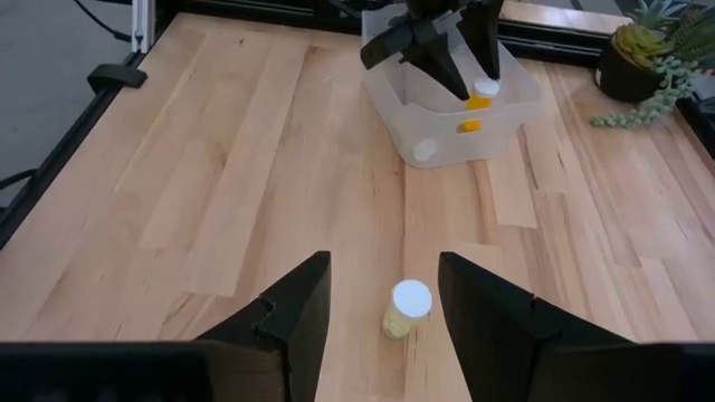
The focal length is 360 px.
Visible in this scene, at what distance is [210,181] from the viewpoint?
1.160 ft

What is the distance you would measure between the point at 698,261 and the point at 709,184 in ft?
0.416

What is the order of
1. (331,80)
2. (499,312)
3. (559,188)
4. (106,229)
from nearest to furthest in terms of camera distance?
1. (499,312)
2. (106,229)
3. (559,188)
4. (331,80)

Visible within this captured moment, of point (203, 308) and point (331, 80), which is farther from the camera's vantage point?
point (331, 80)

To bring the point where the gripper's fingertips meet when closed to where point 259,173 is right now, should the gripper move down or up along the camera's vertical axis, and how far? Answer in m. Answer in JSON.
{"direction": "up", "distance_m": 0.048}

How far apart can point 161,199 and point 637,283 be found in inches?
17.67

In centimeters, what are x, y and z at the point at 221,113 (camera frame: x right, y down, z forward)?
(-15.1, -10.2, 41.0)

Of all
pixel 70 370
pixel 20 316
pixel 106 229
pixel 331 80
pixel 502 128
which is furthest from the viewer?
pixel 331 80

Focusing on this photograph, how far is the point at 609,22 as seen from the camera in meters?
0.619

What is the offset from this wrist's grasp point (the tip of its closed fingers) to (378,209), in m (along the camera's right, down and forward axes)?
(0.012, -0.013, 0.244)

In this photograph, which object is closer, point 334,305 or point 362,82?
point 334,305

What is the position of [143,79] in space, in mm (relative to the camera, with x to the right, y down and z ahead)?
(-250, -146, 425)

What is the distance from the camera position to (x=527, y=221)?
1.184 ft

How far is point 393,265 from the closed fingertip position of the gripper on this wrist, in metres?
0.215

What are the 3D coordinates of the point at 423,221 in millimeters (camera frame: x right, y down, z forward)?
(67, 18, 349)

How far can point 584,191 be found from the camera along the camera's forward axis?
393 millimetres

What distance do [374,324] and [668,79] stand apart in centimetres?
46.9

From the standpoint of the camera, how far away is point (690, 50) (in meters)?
0.435

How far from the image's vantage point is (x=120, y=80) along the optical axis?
415 millimetres

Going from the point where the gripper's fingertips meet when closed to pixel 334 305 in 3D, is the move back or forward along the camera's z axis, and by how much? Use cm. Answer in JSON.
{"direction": "forward", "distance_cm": 18.4}

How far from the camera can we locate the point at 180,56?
18.19 inches

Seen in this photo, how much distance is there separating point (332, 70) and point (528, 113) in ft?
0.817

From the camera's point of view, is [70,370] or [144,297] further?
[144,297]

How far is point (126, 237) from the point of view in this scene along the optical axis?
0.311 metres

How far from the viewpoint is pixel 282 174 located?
36.7cm

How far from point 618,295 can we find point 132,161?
18.75 inches

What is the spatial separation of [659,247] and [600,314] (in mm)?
116
